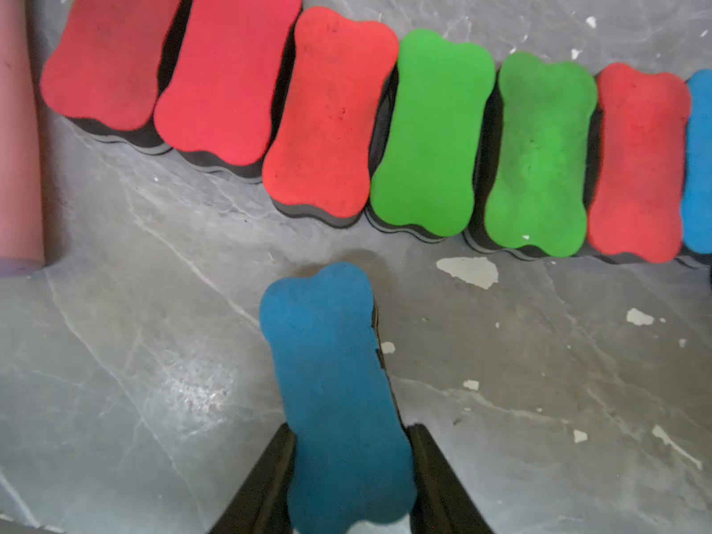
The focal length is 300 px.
| the spot at column 656, row 117 → the blue eraser located at column 328, row 350 length | 5.9 inches |
| measured depth of the spot at column 534, row 197 | 4.4 inches |
| the blue eraser located at column 328, row 350 range from camera | 3.7 inches |
| line length the spot at column 14, row 380 to the spot at column 387, row 356 | 5.5 inches |
| camera-to-spot at column 14, row 380 distance | 4.2 inches |
| depth reading for the spot at column 387, row 356 | 4.8 inches |
| sensor-to-spot at column 151, row 362 distance | 4.4 inches |
